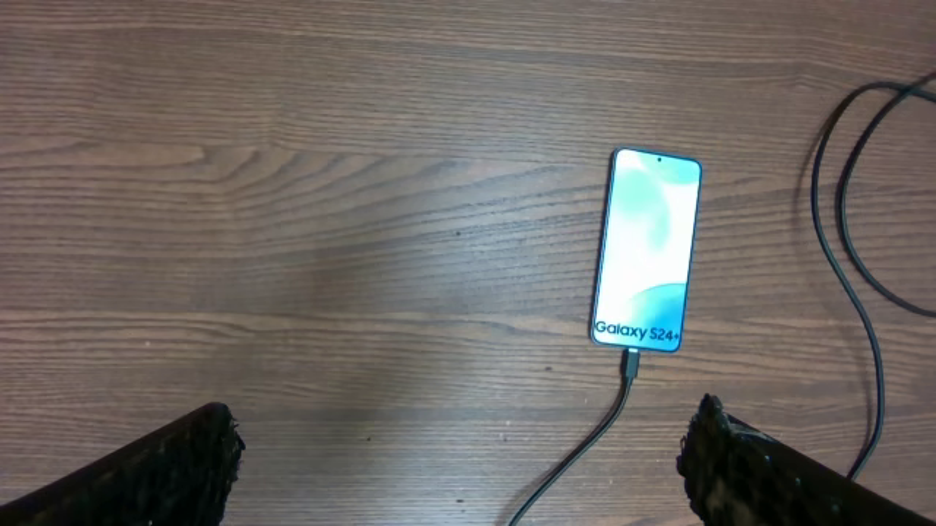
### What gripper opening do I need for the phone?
7.3 cm.

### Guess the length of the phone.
15.8 cm.

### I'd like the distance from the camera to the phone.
38.1 cm.

